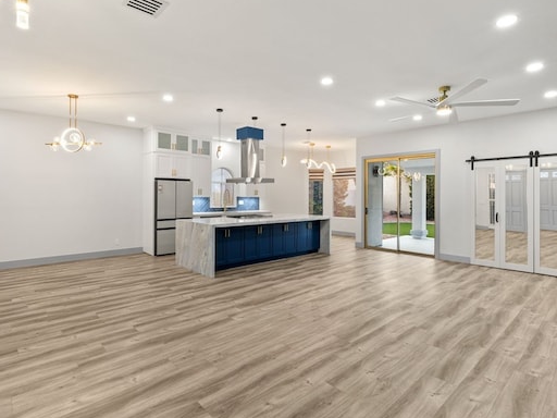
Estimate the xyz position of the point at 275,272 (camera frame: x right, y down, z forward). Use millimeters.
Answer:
(-58, 1173, 5927)

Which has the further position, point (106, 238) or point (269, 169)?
point (269, 169)

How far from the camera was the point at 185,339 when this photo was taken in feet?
10.4

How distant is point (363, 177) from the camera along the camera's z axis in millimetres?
8768

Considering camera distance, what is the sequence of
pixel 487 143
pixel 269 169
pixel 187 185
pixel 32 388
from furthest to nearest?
pixel 269 169 → pixel 187 185 → pixel 487 143 → pixel 32 388

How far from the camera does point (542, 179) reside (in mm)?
6039

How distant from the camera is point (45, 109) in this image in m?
6.00

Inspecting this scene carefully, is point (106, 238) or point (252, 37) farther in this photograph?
point (106, 238)

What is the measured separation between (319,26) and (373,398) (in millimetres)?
3257

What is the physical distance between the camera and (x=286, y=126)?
7.67 meters

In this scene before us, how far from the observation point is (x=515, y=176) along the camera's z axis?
250 inches

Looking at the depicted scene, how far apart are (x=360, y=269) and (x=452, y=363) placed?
3.46 metres

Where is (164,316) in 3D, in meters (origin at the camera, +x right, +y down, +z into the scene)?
(-1.35, 1.27, 3.77)

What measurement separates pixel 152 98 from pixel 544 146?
7.20m

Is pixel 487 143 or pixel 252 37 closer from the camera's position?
pixel 252 37

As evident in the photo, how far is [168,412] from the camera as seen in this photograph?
212cm

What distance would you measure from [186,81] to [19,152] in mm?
4253

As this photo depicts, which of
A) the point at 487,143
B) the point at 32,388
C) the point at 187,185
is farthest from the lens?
the point at 187,185

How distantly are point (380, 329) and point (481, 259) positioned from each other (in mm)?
4553

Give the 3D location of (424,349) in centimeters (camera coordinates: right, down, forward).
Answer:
(137, 132, 306)

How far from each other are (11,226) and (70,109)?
2645mm

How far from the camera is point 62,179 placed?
670cm

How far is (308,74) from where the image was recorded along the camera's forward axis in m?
4.34
